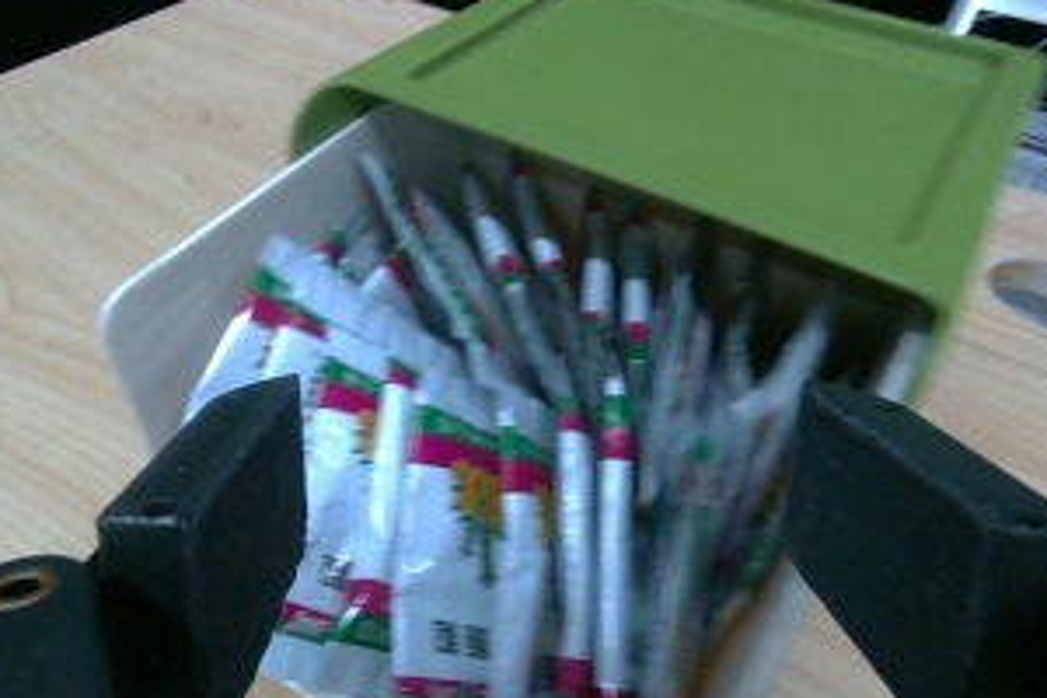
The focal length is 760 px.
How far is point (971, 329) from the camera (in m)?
0.315
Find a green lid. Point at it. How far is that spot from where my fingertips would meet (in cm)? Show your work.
Where the fingertips would meet: pixel (529, 441), depth: about 11.2 cm
Green lid: pixel (776, 109), depth: about 18.1 cm
Forward = object depth - fingertip depth = 18.1 - 11.2 = 6.9 cm
Right of the fingertips: about 6.5 cm
Down from the fingertips: about -7.5 cm
Straight-line distance = sqrt(forward^2 + right^2 + down^2) = sqrt(6.9^2 + 6.5^2 + (-7.5)^2) = 12.1 cm
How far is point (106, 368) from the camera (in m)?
0.297
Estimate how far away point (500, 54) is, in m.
0.200
